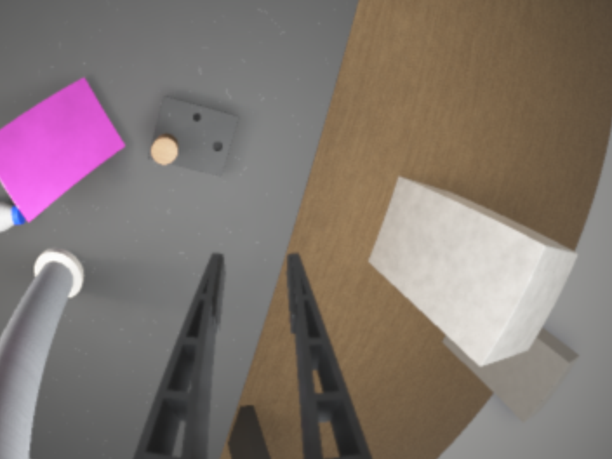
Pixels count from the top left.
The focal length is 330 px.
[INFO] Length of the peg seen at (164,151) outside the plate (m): 0.06
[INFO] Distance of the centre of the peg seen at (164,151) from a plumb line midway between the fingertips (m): 0.06
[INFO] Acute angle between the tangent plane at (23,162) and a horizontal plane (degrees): 35
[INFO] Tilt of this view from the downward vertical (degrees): 31
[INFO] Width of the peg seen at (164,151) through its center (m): 0.03
